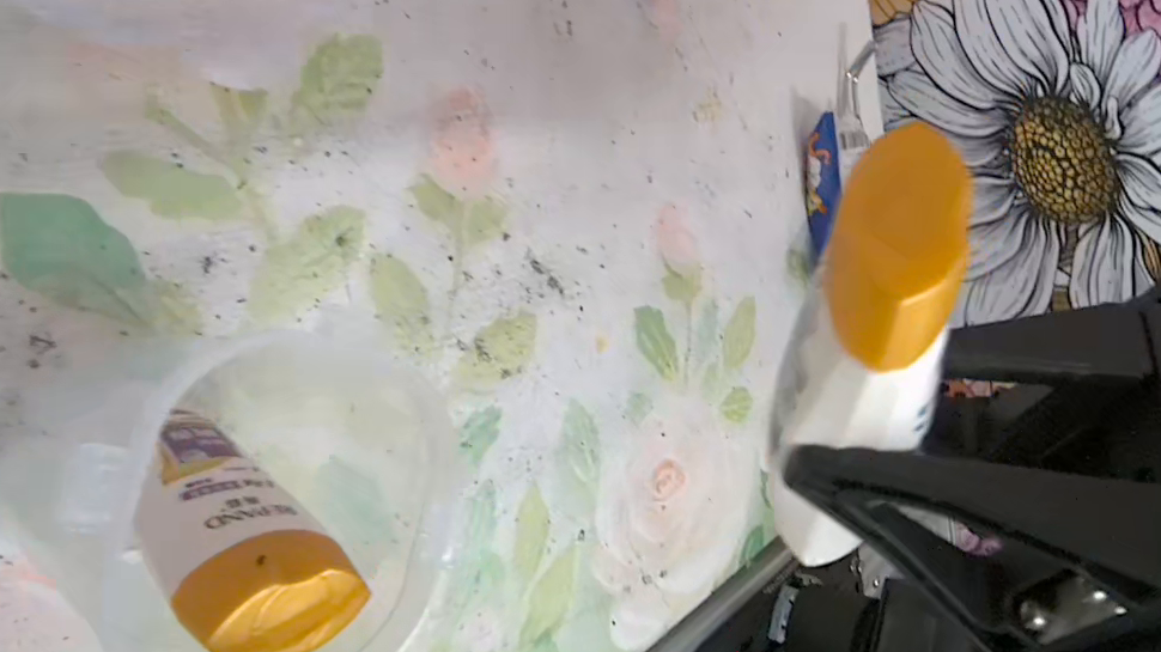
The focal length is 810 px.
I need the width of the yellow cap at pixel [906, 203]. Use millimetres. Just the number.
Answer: 23
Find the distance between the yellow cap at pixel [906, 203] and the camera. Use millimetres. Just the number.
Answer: 142
